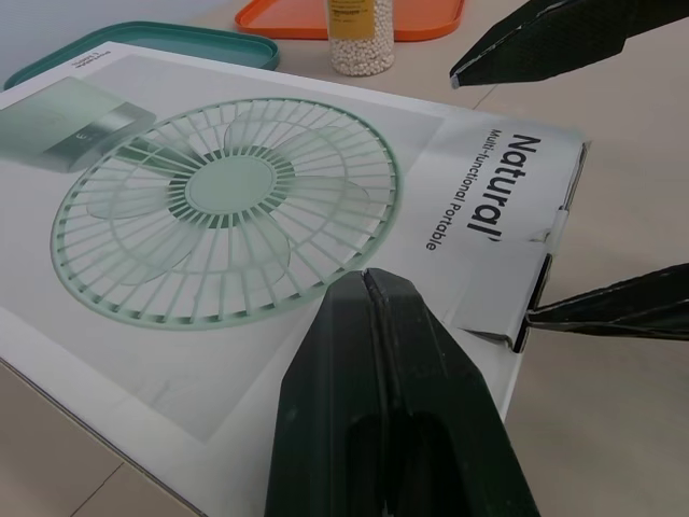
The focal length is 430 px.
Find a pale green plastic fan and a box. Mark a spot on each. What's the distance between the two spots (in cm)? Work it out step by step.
Pale green plastic fan: at (219, 220), depth ≈ 12.7 cm
Box: at (178, 242), depth ≈ 12.2 cm
Difference in the image plane ≈ 1.2 cm
Depth difference = 12.7 − 12.2 = 0.5 cm
Total distance = √(difference in the image plane² + depth difference²) = √(1.2² + 0.5²) = 1.3 cm
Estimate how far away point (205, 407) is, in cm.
9.0
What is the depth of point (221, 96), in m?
0.177
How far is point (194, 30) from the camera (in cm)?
41.2
